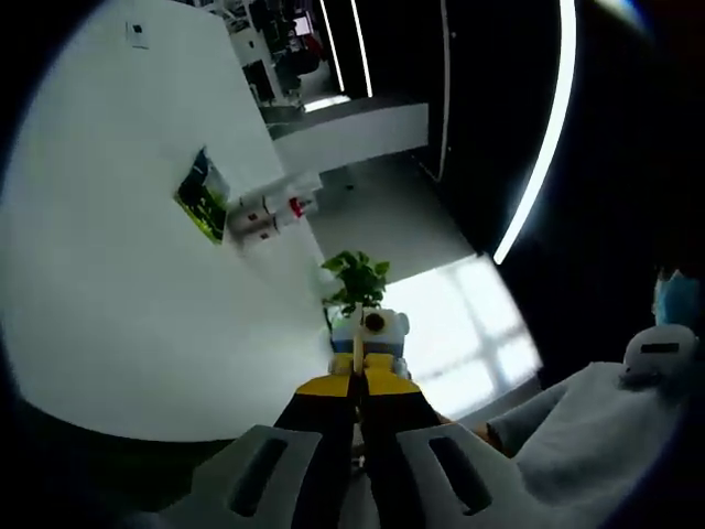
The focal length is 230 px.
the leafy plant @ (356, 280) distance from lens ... 114.6 cm
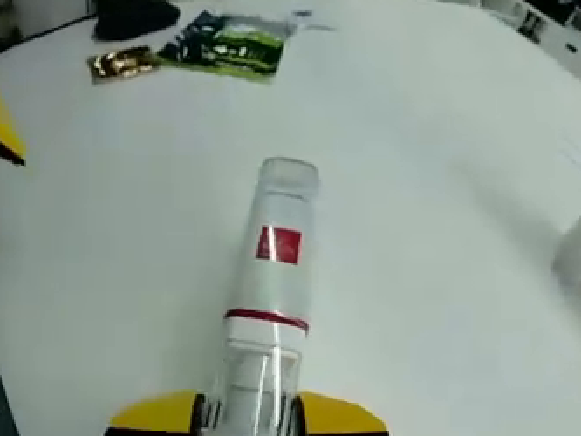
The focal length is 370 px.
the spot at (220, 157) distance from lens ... 23.5 cm
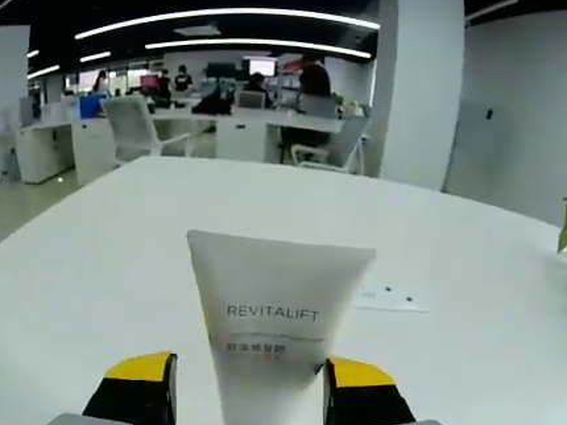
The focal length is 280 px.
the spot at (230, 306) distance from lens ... 8.6 cm
